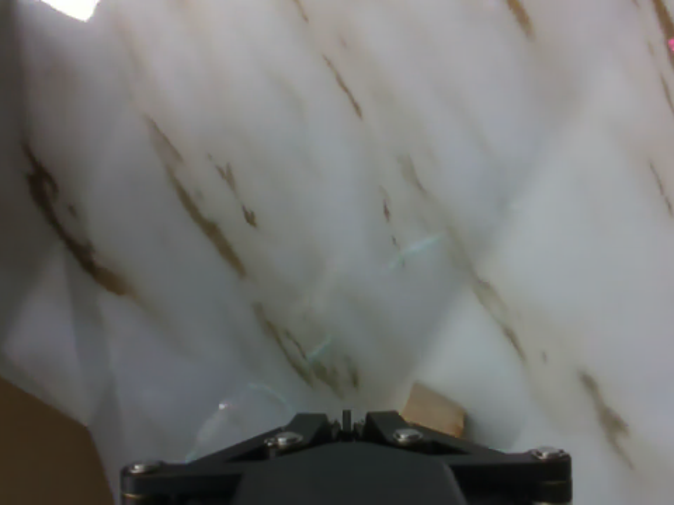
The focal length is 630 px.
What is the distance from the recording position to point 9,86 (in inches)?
14.82

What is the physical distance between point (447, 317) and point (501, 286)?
1.29 inches

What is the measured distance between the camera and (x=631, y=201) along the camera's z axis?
12.07 inches

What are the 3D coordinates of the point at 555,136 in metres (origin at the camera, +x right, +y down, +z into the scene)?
(0.108, -0.058, 0.312)

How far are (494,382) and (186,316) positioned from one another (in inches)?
6.89

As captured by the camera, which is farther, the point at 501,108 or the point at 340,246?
the point at 340,246

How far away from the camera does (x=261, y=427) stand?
0.361 m

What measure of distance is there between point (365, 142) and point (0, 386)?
0.232 meters

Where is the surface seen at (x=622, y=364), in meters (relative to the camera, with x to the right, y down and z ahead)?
(0.143, 0.056, 0.314)

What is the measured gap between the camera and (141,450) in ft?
1.246

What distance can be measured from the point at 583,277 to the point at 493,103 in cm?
9.8

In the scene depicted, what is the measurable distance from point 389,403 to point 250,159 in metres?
0.153

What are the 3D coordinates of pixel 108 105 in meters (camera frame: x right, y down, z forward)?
(-0.129, -0.083, 0.363)

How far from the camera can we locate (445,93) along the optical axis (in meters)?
0.322

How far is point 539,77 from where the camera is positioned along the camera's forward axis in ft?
1.020

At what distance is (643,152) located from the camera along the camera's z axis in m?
0.303

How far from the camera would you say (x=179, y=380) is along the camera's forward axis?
1.214 ft

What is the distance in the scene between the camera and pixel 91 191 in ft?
1.216

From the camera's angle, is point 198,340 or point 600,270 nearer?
point 600,270

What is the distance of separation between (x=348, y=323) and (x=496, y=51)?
6.30 inches

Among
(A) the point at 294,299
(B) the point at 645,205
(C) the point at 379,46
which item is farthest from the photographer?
(A) the point at 294,299

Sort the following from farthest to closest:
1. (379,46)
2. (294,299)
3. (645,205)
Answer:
(294,299) → (379,46) → (645,205)
